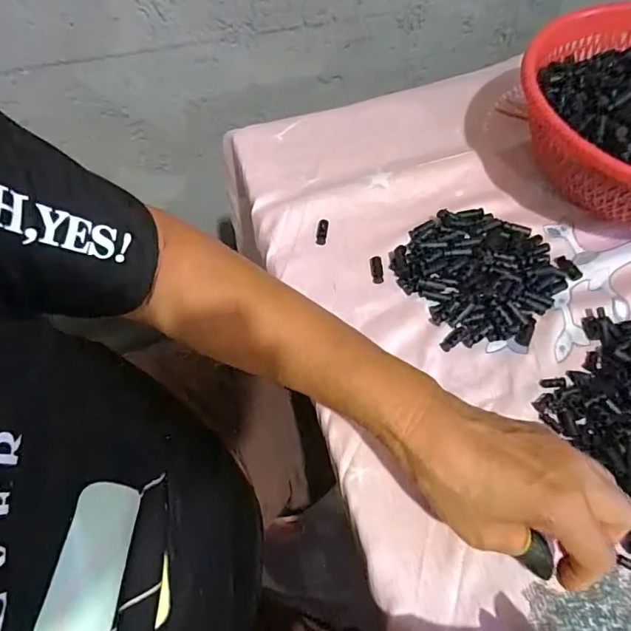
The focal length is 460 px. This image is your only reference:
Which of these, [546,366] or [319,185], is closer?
[546,366]

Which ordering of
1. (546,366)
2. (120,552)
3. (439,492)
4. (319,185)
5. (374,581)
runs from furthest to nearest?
(319,185) > (546,366) > (374,581) > (439,492) > (120,552)

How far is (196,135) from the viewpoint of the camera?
798 mm

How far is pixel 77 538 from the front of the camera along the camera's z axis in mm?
204

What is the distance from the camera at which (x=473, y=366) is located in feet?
1.200

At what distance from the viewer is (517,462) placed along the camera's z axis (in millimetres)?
245

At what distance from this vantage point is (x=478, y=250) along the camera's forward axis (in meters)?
0.402

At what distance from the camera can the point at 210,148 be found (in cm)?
82.2

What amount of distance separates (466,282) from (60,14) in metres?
0.627

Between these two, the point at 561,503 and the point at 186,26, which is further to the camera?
the point at 186,26

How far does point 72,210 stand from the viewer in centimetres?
23.4

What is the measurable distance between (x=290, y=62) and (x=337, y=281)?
507mm

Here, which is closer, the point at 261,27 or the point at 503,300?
the point at 503,300

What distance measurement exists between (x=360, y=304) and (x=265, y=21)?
0.520 m

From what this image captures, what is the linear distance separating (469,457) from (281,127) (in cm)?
40.5

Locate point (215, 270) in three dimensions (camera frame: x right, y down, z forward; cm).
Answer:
(-6.5, -2.9, 30.2)

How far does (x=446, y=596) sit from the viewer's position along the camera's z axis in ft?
0.944

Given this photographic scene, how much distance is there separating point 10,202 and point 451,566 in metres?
0.319

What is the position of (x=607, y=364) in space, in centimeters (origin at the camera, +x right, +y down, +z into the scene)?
(22.2, 3.7, 35.1)

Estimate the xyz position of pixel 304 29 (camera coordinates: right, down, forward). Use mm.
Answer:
(-16, -436, 703)

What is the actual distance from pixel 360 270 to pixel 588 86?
0.255 m

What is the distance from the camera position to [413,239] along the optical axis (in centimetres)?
42.2

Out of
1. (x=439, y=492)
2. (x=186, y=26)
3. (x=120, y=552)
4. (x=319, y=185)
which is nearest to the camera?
(x=120, y=552)
